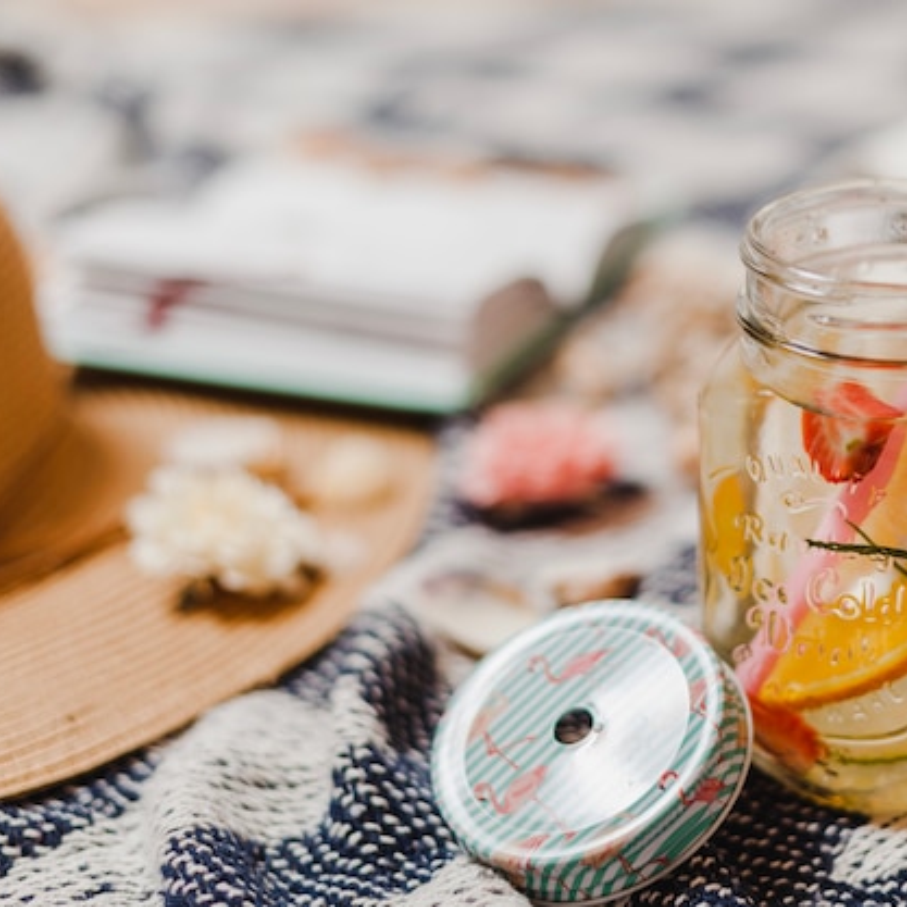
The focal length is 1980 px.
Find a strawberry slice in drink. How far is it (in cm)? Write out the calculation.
Position in the image: (847, 431)
Edge pixels: (823, 477), (868, 390)
Size in pixels = √((868 - 823)² + (477 - 390)²) = 98 px
Physical size ≈ 2.1 cm
Depth = focal length · physical size / size in pixels = 1980 · 2.1 / 98 = 42.4 cm
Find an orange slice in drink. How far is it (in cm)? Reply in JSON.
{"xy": [871, 592], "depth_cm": 43.5}
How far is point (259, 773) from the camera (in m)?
0.484
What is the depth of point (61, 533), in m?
0.573
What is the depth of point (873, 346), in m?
0.429
